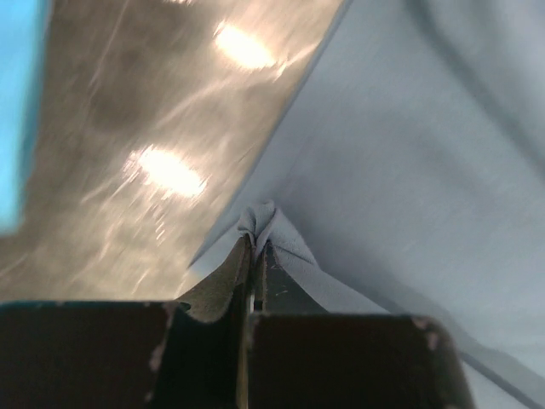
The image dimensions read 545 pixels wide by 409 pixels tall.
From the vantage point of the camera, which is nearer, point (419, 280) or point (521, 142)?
point (521, 142)

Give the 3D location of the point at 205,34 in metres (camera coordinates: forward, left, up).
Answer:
(0.153, 0.030, 0.079)

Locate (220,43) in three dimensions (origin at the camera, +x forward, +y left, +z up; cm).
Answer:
(15.4, 2.4, 7.6)

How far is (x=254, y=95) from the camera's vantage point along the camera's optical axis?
0.162 meters

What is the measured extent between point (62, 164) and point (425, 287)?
8.49 inches

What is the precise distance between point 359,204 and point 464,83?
0.079 m

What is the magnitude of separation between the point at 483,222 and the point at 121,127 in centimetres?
20.4

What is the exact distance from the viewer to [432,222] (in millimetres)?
189

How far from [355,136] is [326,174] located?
0.95 inches

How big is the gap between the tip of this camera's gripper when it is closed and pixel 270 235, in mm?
20

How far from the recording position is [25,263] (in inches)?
7.29

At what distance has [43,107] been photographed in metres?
0.159

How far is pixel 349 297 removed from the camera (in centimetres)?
19.4

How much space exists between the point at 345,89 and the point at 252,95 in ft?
0.150

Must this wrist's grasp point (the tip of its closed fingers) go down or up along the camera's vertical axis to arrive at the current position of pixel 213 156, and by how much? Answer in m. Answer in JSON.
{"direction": "up", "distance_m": 0.043}

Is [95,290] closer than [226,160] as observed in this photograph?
No

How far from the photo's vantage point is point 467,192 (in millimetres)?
184

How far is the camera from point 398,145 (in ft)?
0.570

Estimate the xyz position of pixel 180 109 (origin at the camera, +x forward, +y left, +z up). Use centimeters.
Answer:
(16.3, 4.5, 4.8)

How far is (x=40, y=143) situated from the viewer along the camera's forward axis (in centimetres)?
16.4

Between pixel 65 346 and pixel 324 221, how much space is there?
6.38 inches

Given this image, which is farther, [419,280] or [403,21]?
[419,280]

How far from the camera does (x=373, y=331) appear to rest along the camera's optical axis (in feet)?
0.105

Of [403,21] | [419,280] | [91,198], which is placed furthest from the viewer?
[419,280]

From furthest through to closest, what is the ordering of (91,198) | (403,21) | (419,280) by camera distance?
(419,280) > (91,198) > (403,21)

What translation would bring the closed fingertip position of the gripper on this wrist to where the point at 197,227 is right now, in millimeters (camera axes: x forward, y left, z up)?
(34, 35, 6)

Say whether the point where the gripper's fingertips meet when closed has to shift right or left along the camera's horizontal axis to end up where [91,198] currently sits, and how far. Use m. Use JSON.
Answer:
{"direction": "left", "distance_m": 0.089}
